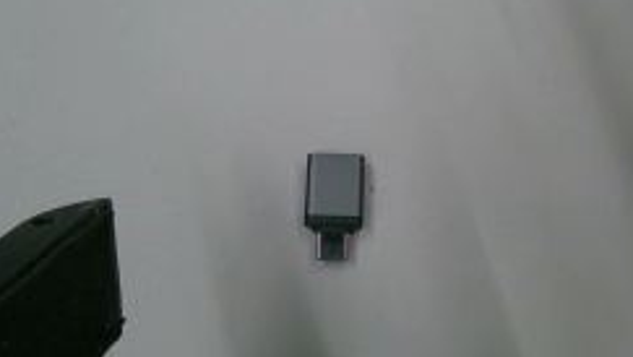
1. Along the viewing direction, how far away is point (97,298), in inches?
About 3.3 inches
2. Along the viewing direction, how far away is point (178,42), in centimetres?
About 16.2 centimetres
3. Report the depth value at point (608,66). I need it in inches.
About 6.0 inches
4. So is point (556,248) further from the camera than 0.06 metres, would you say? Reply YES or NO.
YES
